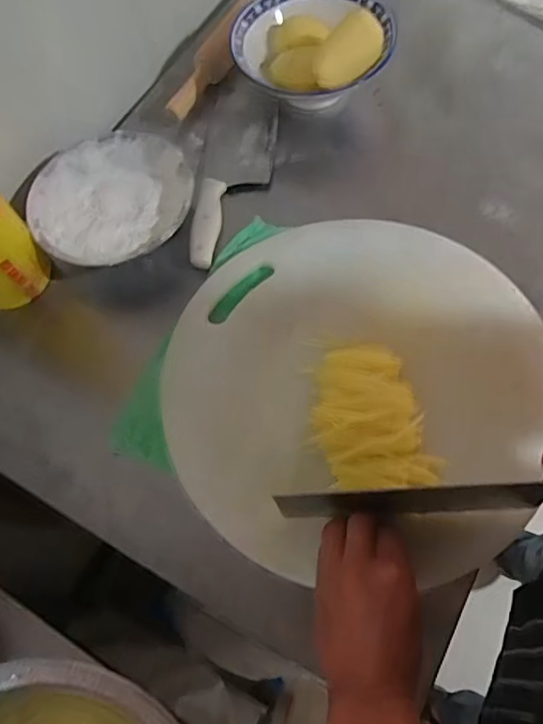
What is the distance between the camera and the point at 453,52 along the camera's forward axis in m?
0.710

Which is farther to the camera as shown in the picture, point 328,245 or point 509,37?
point 509,37

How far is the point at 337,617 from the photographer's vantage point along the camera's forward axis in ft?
1.211

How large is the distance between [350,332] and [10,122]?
1.184 m

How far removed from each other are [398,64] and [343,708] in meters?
0.727

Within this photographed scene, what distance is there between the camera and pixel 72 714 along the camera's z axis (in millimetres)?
416

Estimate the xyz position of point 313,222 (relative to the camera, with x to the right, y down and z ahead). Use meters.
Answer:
(0.047, -0.154, 0.598)

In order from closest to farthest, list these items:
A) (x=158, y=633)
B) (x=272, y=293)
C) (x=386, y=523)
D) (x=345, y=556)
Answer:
(x=345, y=556), (x=386, y=523), (x=272, y=293), (x=158, y=633)

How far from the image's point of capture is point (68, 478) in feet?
1.651

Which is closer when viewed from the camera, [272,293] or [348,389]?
[348,389]

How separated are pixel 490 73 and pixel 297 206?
1.040 ft

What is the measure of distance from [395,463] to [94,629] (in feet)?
2.269

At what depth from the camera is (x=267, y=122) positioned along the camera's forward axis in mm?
659

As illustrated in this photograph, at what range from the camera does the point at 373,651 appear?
347 mm

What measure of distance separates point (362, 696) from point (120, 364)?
54.3 centimetres

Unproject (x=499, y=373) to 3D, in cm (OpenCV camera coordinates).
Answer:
(21.4, 1.0, 50.5)

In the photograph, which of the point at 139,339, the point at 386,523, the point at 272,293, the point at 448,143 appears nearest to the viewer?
the point at 386,523

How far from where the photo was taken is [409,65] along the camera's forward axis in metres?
0.707

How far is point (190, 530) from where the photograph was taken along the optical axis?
1.582 ft

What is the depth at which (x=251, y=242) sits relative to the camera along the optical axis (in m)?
0.595

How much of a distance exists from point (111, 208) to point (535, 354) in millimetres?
487

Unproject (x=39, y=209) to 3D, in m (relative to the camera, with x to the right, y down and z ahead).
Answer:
(-0.254, -0.167, 0.588)
